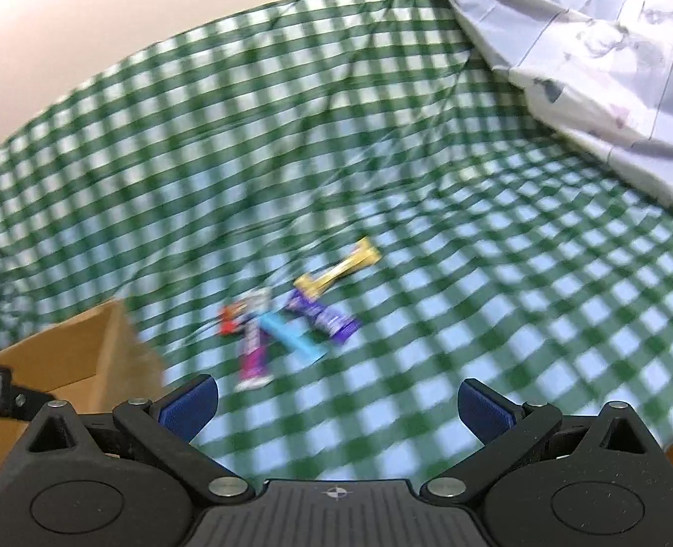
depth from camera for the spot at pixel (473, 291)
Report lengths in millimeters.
roughly 424 mm
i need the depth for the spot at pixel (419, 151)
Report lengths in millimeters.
roughly 659 mm
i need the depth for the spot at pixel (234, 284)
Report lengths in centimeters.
roughly 56.8 cm
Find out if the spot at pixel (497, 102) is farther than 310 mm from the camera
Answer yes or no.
yes
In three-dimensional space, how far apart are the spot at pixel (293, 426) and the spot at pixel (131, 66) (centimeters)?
roughly 65.7 cm
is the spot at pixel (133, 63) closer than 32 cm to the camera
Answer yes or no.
no
